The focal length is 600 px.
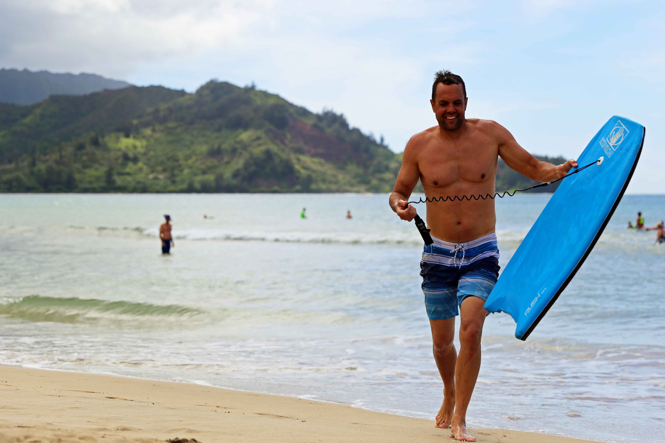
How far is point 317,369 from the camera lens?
617 centimetres

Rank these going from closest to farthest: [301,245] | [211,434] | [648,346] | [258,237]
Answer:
[211,434], [648,346], [301,245], [258,237]

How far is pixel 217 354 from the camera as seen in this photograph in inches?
276

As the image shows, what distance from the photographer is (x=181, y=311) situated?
33.1 ft

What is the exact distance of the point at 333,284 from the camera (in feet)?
43.5

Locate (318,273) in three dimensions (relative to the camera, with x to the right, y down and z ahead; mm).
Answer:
(-353, 1339, 15478)

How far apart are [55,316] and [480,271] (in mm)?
8249

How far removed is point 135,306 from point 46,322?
155 cm

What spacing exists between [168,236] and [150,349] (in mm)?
14338

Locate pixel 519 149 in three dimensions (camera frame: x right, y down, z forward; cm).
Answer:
(117, -45, 372)

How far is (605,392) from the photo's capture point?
517 cm

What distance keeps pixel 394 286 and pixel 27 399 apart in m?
9.46

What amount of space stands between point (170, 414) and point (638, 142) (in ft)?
11.1

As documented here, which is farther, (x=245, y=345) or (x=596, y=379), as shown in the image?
(x=245, y=345)

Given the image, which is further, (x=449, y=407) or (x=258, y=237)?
(x=258, y=237)

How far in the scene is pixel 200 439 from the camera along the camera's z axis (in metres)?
3.01

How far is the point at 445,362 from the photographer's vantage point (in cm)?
382

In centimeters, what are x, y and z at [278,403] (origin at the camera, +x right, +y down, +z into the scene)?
(-42, 142, 465)

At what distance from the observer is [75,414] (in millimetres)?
3541

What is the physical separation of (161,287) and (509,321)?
7.67 meters

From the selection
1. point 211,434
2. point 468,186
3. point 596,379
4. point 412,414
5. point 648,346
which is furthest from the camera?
point 648,346

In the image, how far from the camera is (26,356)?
666 cm

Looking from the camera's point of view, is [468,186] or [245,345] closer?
[468,186]
